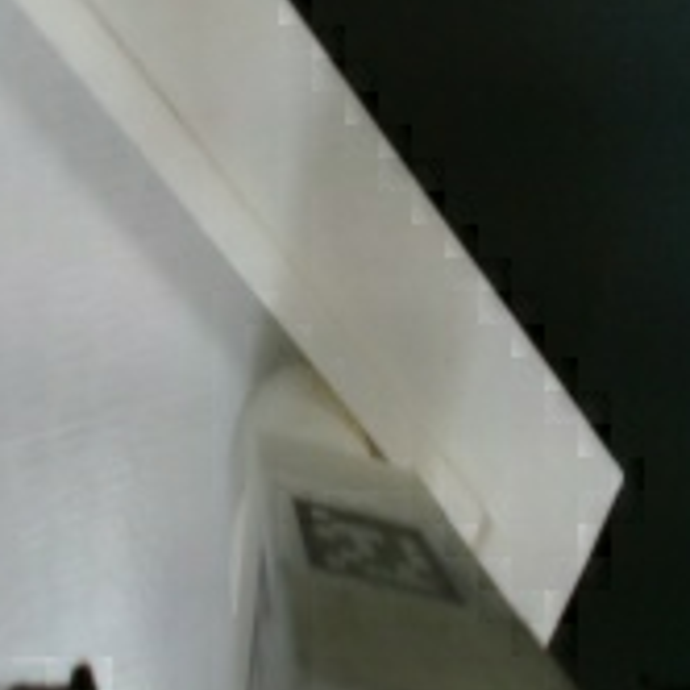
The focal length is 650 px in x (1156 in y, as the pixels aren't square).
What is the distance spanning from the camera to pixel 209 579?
15.3 centimetres

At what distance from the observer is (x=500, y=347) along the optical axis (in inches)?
4.95

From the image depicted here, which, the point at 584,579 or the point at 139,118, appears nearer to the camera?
the point at 139,118

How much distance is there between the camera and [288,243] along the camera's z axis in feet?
0.383

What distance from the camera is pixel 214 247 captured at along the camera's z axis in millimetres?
141

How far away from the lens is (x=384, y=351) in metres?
0.122

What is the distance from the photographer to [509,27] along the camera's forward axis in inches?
5.72

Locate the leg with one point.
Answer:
(380, 613)

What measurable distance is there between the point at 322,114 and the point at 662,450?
10.6 centimetres

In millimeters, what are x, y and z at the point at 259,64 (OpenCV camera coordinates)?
(-14, -27, 111)

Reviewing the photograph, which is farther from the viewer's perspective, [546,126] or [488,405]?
[546,126]

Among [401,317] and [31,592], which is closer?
[401,317]

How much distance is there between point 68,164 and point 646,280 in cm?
13.1

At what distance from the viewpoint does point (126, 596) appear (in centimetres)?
15.1

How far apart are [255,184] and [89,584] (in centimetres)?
7.3

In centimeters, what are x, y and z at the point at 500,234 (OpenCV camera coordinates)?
(3.6, -1.4, 15.2)

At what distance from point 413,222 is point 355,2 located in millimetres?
36

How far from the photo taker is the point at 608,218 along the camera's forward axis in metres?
0.156
